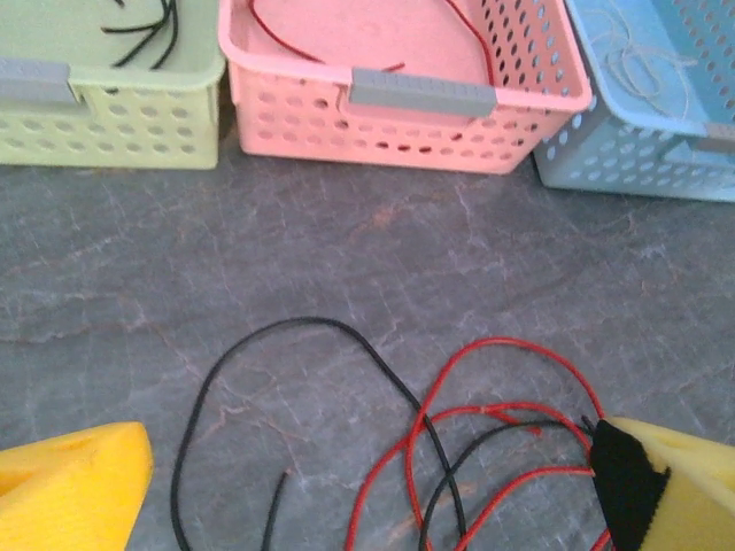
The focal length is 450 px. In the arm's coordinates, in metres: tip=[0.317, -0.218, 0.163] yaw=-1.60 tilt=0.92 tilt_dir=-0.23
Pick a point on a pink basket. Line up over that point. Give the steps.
Pink basket: at (330, 109)
Spot straight below the gripper: (296, 472)
Gap right in the image ≈ 0.002 m
Gap up in the image ≈ 0.183 m
Image right, in the arm's axes = (cos(yaw), sin(yaw)) = (cos(-1.60), sin(-1.60)) = (-0.029, -1.000)
Image up, in the arm's axes = (-sin(yaw), cos(yaw)) = (1.000, -0.029)
Move = gap right × image right + gap up × image up = 0.002 × (-0.029, -1.000) + 0.183 × (1.000, -0.029) = (0.183, -0.007) m
Target = tip + move = (0.317, -0.218) + (0.183, -0.007) = (0.500, -0.225) m
Length of the move = √(0.183² + (-0.007)²) = 0.183 m
Already lined up (within 0.02 m)? 0.183 ≥ 0.02, so no
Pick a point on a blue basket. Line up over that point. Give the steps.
Blue basket: at (664, 142)
Spot straight below the gripper: (296, 472)
Gap right in the image ≈ 0.210 m
Gap up in the image ≈ 0.186 m
Image right, in the arm's axes = (cos(yaw), sin(yaw)) = (cos(-1.60), sin(-1.60)) = (-0.029, -1.000)
Image up, in the arm's axes = (-sin(yaw), cos(yaw)) = (1.000, -0.029)
Move = gap right × image right + gap up × image up = 0.210 × (-0.029, -1.000) + 0.186 × (1.000, -0.029) = (0.180, -0.215) m
Target = tip + move = (0.317, -0.218) + (0.180, -0.215) = (0.497, -0.433) m
Length of the move = √(0.180² + (-0.215)²) = 0.280 m
Already lined up (within 0.02 m)? 0.280 ≥ 0.02, so no
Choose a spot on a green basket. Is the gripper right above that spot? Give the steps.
Green basket: at (72, 111)
Spot straight below the gripper: (296, 472)
Gap right in the image ≈ -0.124 m
Gap up in the image ≈ 0.157 m
Image right, in the arm's axes = (cos(yaw), sin(yaw)) = (cos(-1.60), sin(-1.60)) = (-0.029, -1.000)
Image up, in the arm's axes = (-sin(yaw), cos(yaw)) = (1.000, -0.029)
Move = gap right × image right + gap up × image up = -0.124 × (-0.029, -1.000) + 0.157 × (1.000, -0.029) = (0.161, 0.119) m
Target = tip + move = (0.317, -0.218) + (0.161, 0.119) = (0.478, -0.099) m
Length of the move = √(0.161² + 0.119²) = 0.200 m
Lined up (within 0.02 m)? 0.200 ≥ 0.02, so no
